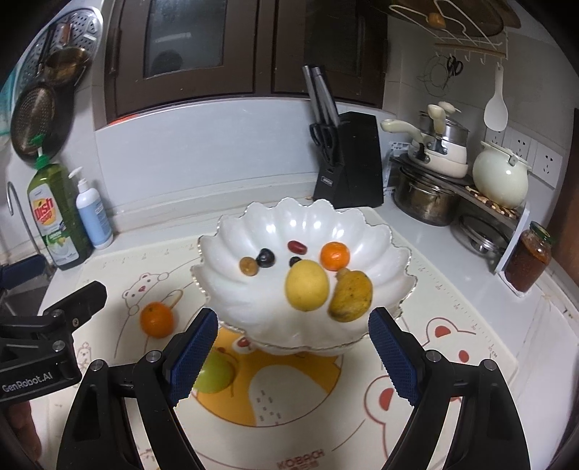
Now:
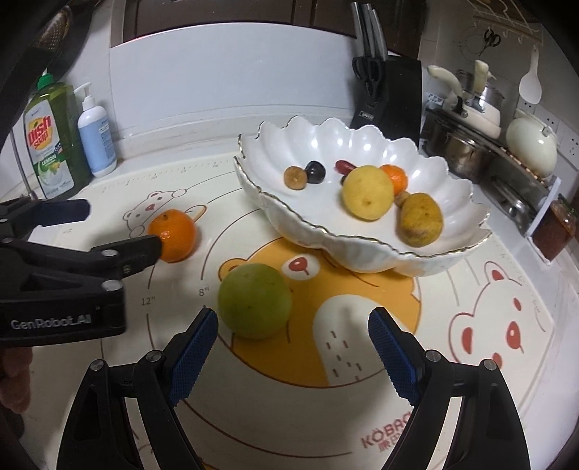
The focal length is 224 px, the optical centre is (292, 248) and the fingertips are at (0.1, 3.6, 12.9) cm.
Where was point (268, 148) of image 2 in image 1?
[227, 240]
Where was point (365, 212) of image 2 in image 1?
[298, 304]
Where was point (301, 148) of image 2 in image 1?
[258, 234]
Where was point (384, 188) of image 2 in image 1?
[316, 279]
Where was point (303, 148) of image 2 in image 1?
[259, 233]
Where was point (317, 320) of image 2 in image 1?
[253, 382]
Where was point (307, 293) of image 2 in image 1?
[248, 362]
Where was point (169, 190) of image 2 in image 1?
[156, 273]
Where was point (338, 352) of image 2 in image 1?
[265, 405]
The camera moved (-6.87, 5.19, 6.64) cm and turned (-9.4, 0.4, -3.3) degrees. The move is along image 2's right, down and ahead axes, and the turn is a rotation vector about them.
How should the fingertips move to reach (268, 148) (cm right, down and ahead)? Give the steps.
Same point in image 1: (227, 240)
Lens distortion: too large to triangulate
Estimated depth ≈ 25.3 cm
Right of the camera ≈ -3.0 cm
Down from the camera ≈ -12.2 cm
From the fingertips = (right, down, depth) - fingertips = (-3.0, -12.2, 25.3) - (0.1, 3.6, 12.9) = (-3.1, -15.8, 12.4) cm
Is that point where the fingertips would close? no
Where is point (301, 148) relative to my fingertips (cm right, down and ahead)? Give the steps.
Same point in image 1: (258, 234)
Lens distortion: too large to triangulate
Estimated depth ≈ 29.2 cm
Right of the camera ≈ 1.3 cm
Down from the camera ≈ -14.2 cm
From the fingertips = (right, down, depth) - fingertips = (1.3, -14.2, 29.2) - (0.1, 3.6, 12.9) = (1.2, -17.8, 16.3) cm
Is that point where the fingertips would close? no
